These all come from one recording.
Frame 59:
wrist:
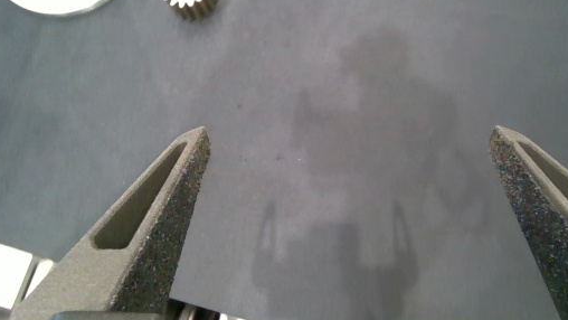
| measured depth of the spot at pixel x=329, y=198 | 0.30 metres |
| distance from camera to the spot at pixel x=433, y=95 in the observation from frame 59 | 0.30 metres |
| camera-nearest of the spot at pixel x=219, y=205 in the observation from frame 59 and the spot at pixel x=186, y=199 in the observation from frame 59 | the spot at pixel x=186, y=199 in the observation from frame 59 |
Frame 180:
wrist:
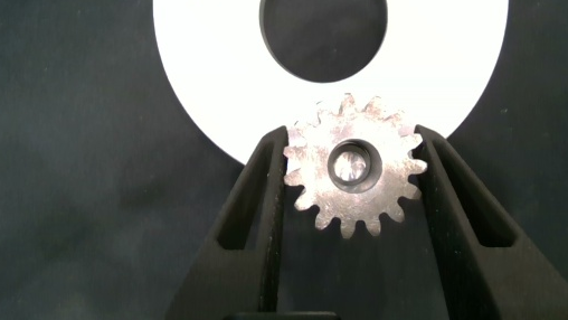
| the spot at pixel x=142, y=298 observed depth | 0.20 metres |
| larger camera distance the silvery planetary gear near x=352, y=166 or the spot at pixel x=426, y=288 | the spot at pixel x=426, y=288 |
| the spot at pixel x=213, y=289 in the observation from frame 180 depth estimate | 0.07 metres |
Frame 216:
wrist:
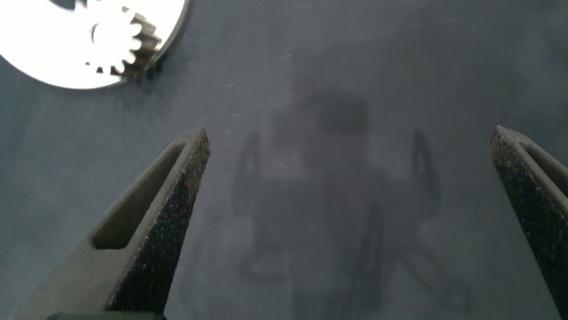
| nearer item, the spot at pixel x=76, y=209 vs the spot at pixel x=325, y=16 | the spot at pixel x=325, y=16 |
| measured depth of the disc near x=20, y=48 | 0.24 metres |
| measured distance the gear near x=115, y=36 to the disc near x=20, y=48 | 0.08 metres |
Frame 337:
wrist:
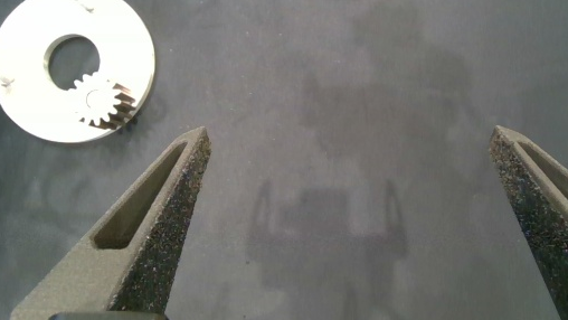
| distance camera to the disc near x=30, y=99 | 0.33 metres |
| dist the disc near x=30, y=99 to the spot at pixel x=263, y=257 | 0.24 metres |
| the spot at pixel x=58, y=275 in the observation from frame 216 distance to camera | 0.08 metres |
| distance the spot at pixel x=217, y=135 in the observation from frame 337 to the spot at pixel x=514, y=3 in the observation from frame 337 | 0.29 metres |
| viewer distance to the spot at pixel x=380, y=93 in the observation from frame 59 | 0.31 metres |
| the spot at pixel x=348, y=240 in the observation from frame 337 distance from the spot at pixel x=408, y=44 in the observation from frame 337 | 0.18 metres |
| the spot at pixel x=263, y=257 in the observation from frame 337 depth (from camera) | 0.31 metres |
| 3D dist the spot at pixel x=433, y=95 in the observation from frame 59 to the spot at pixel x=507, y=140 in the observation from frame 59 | 0.21 metres |
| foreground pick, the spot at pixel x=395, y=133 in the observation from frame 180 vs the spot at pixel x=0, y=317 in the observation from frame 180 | the spot at pixel x=395, y=133 in the observation from frame 180 |
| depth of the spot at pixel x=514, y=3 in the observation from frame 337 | 0.30 metres |
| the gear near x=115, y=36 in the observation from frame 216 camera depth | 0.21 metres |
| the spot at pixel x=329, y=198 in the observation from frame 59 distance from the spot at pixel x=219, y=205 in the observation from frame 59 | 0.09 metres |
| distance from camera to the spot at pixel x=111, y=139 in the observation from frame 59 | 0.33 metres |
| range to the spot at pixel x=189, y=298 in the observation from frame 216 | 0.26 metres |
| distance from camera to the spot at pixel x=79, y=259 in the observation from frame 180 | 0.20 metres |
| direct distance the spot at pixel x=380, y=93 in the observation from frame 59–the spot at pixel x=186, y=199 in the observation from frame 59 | 0.24 metres |
